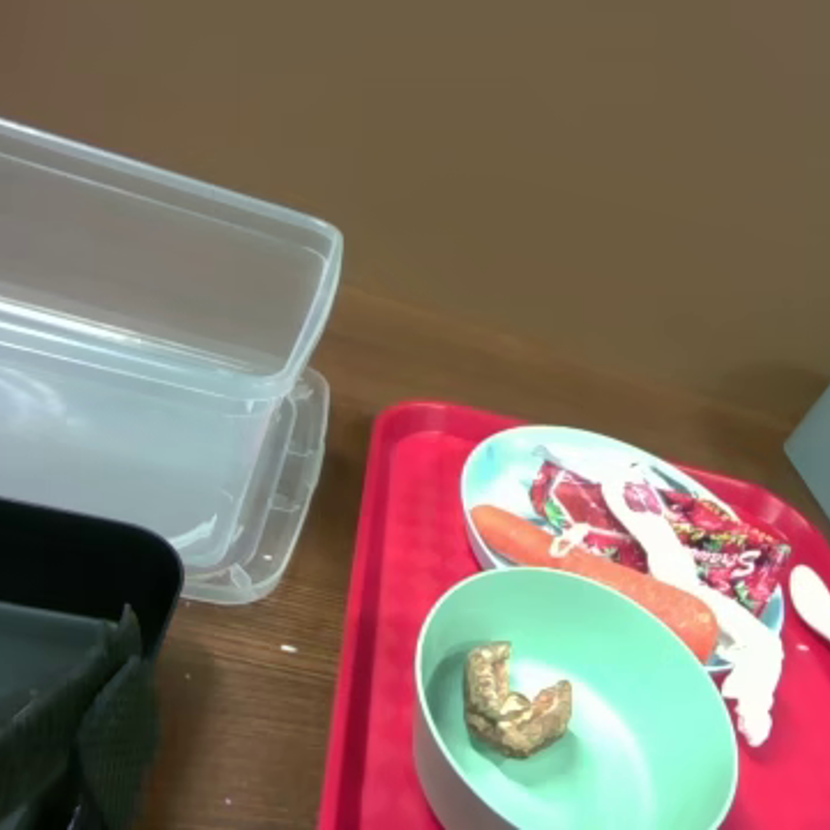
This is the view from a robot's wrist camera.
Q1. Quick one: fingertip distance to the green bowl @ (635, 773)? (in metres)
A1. My estimate: 0.228 meters.

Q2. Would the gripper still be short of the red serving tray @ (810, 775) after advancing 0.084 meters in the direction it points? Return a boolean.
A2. True

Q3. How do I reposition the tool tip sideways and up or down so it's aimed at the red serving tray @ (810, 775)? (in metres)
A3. Roughly 0.134 meters to the right and 0.216 meters down.

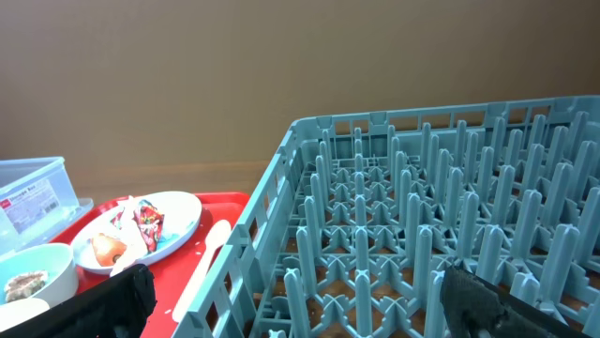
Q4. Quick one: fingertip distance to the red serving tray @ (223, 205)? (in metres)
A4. My estimate: 0.431 meters.

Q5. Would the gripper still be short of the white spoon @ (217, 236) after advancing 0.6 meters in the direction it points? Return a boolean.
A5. False

